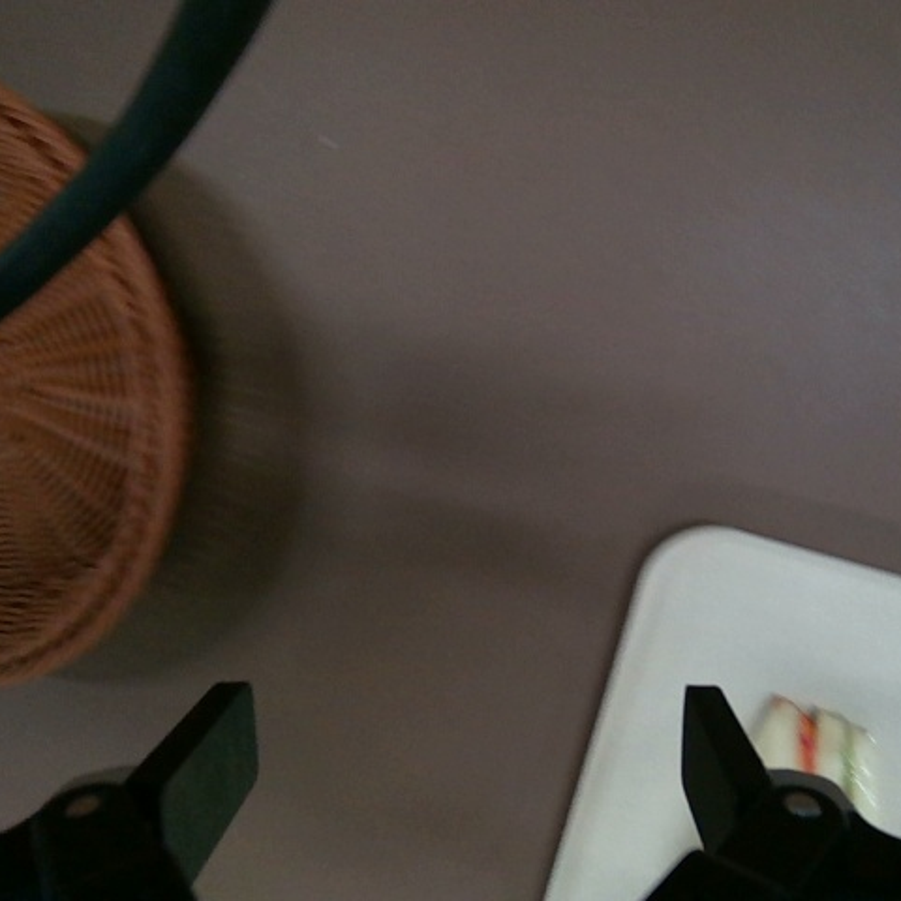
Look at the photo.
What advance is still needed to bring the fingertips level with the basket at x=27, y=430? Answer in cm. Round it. Approximately 21 cm.
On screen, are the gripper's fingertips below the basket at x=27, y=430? Yes.
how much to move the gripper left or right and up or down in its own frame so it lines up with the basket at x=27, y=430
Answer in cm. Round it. The gripper should go 24 cm to the left and 3 cm up.
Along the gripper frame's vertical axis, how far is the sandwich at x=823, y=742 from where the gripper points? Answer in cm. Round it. Move 10 cm down.
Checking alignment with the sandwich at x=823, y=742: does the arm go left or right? right
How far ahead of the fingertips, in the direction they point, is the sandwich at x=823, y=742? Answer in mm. Around 149 mm to go.
